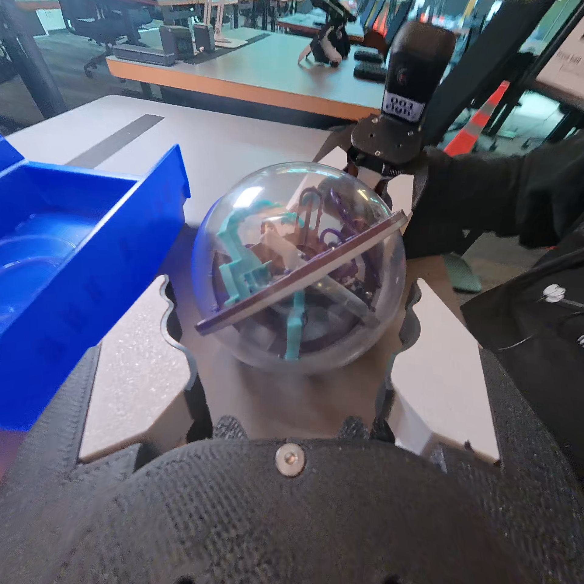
In this image, which is closer: the surface at (247, 237) or the surface at (286, 487)?
The surface at (286, 487)
In this image, which is closer: the surface at (457, 393) or the surface at (294, 150)?
The surface at (457, 393)
In this image, which is closer: the surface at (252, 425) or the surface at (337, 55)?
The surface at (252, 425)
In this picture, how far from the camera is the surface at (313, 71)? Report lengths in cm.
78.3 centimeters
Measure the straight-line distance from the surface at (337, 55) to the surface at (313, 71). Report lengths in cm.
17.1 centimeters
